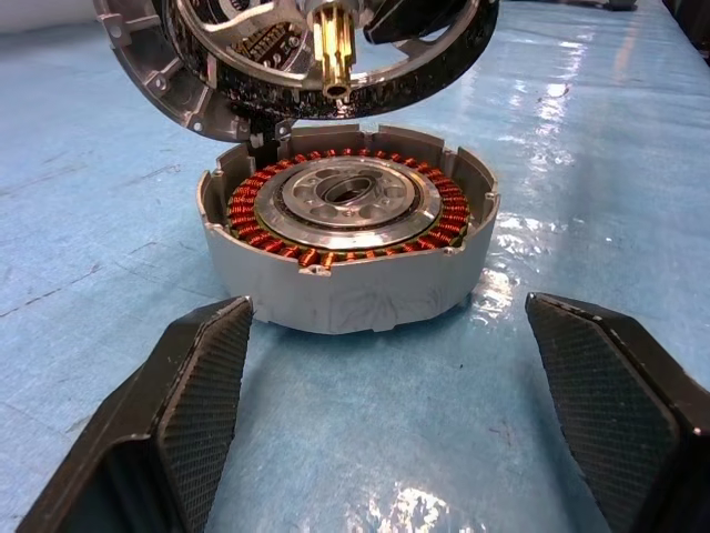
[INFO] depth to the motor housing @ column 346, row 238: 119 mm
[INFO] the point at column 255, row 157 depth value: 156 mm
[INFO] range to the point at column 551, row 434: 103 mm
